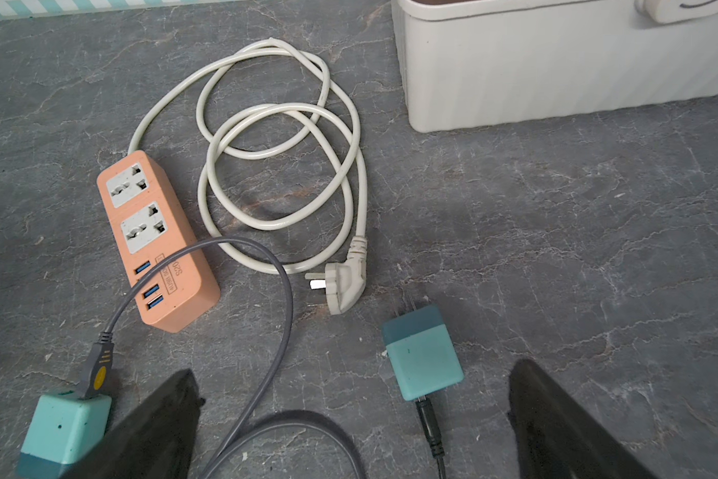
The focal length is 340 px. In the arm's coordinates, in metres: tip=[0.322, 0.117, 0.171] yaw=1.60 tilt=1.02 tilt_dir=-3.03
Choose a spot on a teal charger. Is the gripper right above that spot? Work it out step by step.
Teal charger: at (422, 354)
Spot straight below the gripper: (382, 415)
Offset right in the picture ~ 0.029 m
Offset up in the picture ~ 0.031 m
Picture right, in the arm's axes = (cos(yaw), sin(yaw)) = (cos(1.60), sin(1.60)) = (-0.029, 1.000)
Picture up, in the arm's axes = (-sin(yaw), cos(yaw)) = (-1.000, -0.029)
Move = offset right * picture right + offset up * picture up = 0.029 * (-0.029, 1.000) + 0.031 * (-1.000, -0.029) = (-0.032, 0.028) m
Goal = tip + move = (0.322, 0.117) + (-0.032, 0.028) = (0.290, 0.145) m
Length of the move = sqrt((-0.032)**2 + 0.028**2) = 0.043 m
Lined up (within 0.02 m)? 0.043 >= 0.02, so no
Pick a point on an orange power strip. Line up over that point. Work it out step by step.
Orange power strip: at (149, 222)
Spot straight below the gripper: (382, 415)
Offset right in the picture ~ -0.189 m
Offset up in the picture ~ 0.130 m
Picture right, in the arm's axes = (cos(yaw), sin(yaw)) = (cos(1.60), sin(1.60)) = (-0.029, 1.000)
Picture up, in the arm's axes = (-sin(yaw), cos(yaw)) = (-1.000, -0.029)
Move = offset right * picture right + offset up * picture up = -0.189 * (-0.029, 1.000) + 0.130 * (-1.000, -0.029) = (-0.125, -0.193) m
Goal = tip + move = (0.322, 0.117) + (-0.125, -0.193) = (0.197, -0.076) m
Length of the move = sqrt((-0.125)**2 + (-0.193)**2) = 0.230 m
Lined up already (within 0.02 m)? 0.230 >= 0.02, so no
